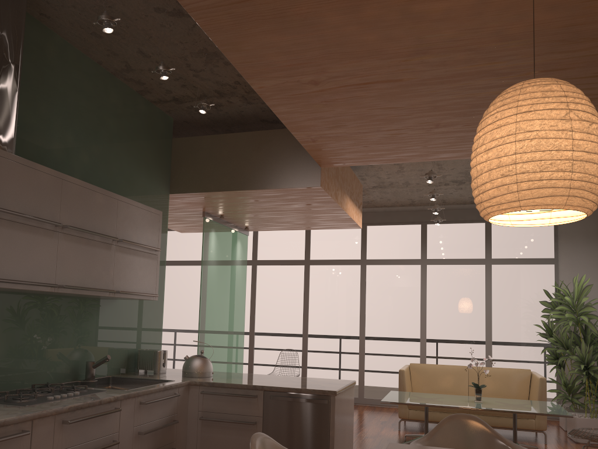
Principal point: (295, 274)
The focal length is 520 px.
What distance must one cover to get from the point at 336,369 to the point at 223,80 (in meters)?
5.80

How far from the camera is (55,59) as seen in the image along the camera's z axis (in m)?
3.68

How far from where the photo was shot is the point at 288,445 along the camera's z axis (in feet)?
12.5

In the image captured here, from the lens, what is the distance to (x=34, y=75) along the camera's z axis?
11.5 feet

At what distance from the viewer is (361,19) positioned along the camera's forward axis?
7.81 ft

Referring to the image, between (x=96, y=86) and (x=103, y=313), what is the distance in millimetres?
1815

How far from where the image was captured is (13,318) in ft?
11.0

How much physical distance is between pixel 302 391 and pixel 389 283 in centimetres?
527

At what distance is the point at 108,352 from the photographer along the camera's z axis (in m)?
4.25

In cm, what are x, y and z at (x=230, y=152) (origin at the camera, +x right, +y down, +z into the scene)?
(-62, -118, 500)

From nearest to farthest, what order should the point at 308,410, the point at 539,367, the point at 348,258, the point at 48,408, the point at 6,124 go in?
the point at 48,408 < the point at 6,124 < the point at 308,410 < the point at 539,367 < the point at 348,258

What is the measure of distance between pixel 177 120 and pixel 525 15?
12.2 ft

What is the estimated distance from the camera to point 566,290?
6.70 meters

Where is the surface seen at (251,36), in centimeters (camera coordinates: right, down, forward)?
(-21, -118, 255)

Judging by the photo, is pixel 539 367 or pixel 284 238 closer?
pixel 539 367

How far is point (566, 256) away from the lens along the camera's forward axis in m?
8.04

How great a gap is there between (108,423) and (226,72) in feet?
9.29

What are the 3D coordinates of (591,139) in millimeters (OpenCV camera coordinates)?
(890, -405, 1547)

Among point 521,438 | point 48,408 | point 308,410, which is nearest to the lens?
point 48,408

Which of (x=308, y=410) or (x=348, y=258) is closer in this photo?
(x=308, y=410)

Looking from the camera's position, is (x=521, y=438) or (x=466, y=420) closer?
(x=466, y=420)

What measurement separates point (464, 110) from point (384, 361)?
593 centimetres

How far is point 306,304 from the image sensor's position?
920cm
